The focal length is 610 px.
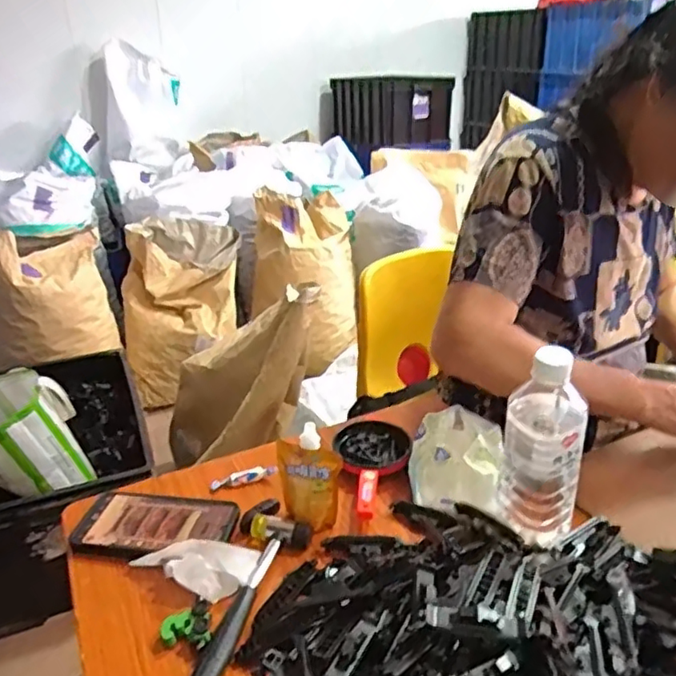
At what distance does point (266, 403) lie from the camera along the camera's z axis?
135.8 cm

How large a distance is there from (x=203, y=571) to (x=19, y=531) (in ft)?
2.760

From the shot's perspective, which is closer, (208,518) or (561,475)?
(561,475)

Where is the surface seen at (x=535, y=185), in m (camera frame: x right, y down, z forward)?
(0.234, -0.181, 0.727)

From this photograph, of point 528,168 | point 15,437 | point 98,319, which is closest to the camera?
point 528,168

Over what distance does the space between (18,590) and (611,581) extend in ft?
4.002

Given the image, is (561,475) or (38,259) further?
(38,259)

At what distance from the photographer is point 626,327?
88.2 cm

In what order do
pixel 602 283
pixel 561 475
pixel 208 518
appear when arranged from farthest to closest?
pixel 602 283, pixel 208 518, pixel 561 475

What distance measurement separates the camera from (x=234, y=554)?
1.880 feet

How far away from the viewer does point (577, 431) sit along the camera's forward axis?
54.8 centimetres

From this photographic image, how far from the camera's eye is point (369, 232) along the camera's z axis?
2.214m

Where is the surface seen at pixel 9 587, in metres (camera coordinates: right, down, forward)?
(-0.688, 0.522, 1.281)

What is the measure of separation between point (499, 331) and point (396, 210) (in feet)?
5.208

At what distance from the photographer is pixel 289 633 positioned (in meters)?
0.510

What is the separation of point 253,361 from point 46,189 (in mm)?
1164

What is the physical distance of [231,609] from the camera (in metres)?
0.550

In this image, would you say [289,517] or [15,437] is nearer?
[289,517]

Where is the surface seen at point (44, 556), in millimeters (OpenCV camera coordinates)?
(-606, 451, 1265)

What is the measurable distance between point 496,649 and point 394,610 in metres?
0.097

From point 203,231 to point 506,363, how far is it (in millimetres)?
1787

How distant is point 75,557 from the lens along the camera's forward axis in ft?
2.040

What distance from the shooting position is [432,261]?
46.46 inches
